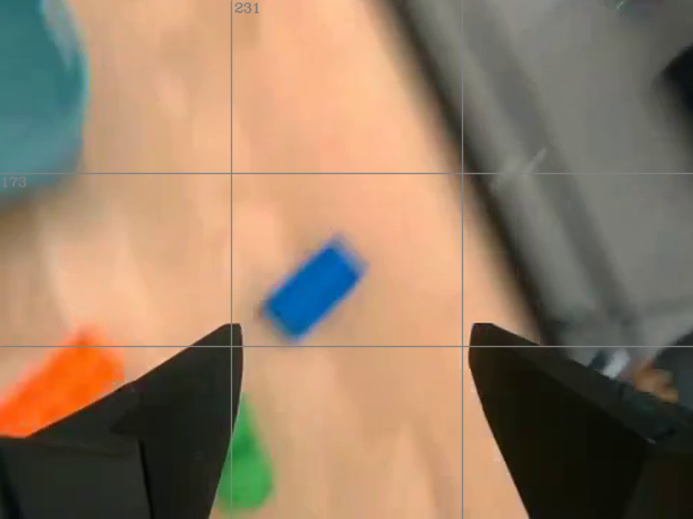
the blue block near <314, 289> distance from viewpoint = 28.4 cm
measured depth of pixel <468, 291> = 34.1 cm
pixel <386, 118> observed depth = 34.8 cm
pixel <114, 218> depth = 26.2 cm
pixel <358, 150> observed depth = 33.3 cm
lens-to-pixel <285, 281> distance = 29.2 cm
